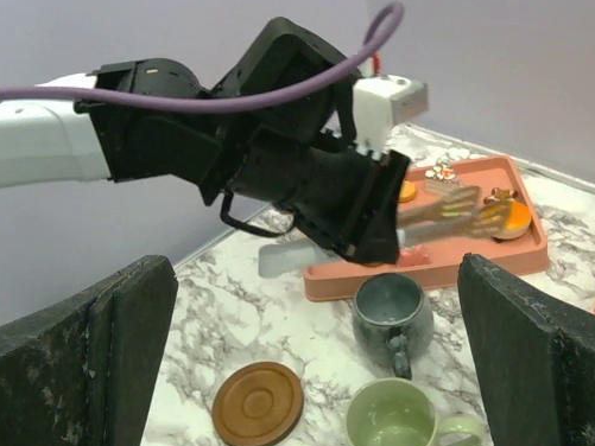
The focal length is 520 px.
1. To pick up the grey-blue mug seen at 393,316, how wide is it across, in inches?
3.9 inches
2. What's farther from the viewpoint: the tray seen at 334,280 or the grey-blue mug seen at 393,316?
The tray
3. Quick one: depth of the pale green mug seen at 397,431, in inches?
20.8 inches
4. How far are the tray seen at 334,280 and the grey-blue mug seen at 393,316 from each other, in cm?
13.1 centimeters
